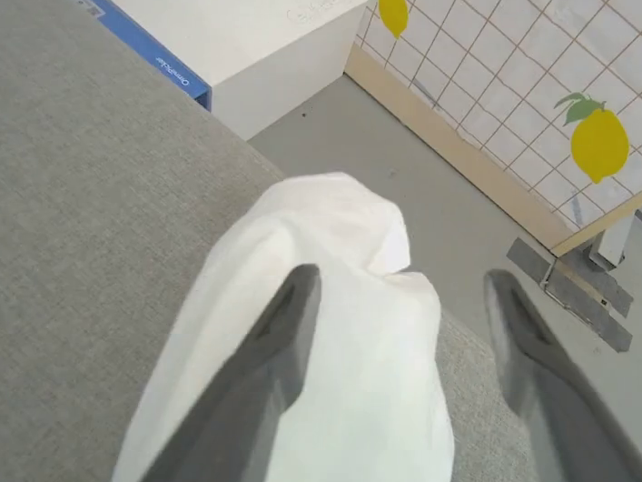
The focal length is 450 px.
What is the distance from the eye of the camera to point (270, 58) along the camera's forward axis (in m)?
0.54

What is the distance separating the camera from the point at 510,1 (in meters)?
0.49

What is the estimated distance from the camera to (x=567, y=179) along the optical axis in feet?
1.92

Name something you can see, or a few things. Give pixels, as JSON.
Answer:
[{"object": "garment", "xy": [350, 404]}]

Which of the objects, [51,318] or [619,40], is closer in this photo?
[51,318]

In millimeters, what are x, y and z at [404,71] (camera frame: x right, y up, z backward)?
(126, 256, -657)

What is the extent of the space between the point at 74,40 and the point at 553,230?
2.133 ft

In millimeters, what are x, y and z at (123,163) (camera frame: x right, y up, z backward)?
(-80, 32, -193)

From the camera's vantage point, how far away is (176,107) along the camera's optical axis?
0.709 feet

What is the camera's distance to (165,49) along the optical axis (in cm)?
49.9

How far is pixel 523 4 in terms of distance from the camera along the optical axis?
0.48m

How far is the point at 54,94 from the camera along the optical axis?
19.9cm

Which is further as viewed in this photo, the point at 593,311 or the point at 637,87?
the point at 593,311

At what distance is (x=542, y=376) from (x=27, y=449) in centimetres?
14.4

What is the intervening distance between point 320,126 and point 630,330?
60.8 centimetres

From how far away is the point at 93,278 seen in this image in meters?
0.17

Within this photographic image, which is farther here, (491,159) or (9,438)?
(491,159)

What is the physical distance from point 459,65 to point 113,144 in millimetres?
519
